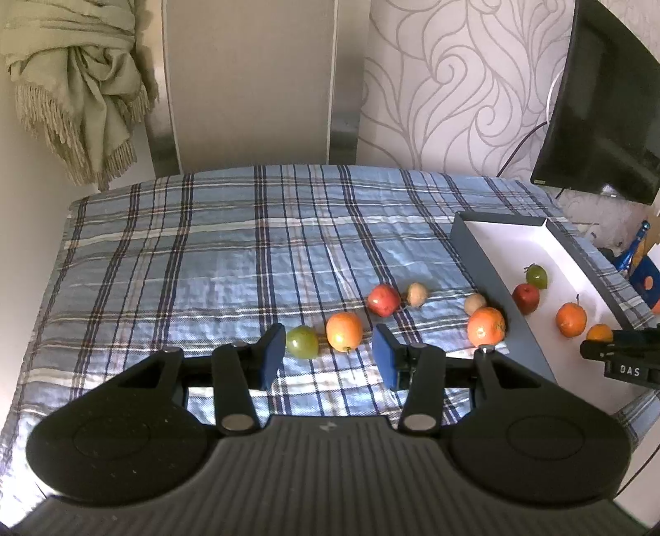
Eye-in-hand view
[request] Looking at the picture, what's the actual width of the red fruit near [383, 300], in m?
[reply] 0.028 m
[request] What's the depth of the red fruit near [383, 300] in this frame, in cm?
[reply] 27.6 cm
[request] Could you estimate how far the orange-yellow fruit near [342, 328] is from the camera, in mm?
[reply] 249 mm
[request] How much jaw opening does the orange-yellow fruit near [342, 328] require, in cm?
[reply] 3.0 cm
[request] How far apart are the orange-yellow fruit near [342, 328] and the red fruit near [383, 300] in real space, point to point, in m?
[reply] 0.051 m
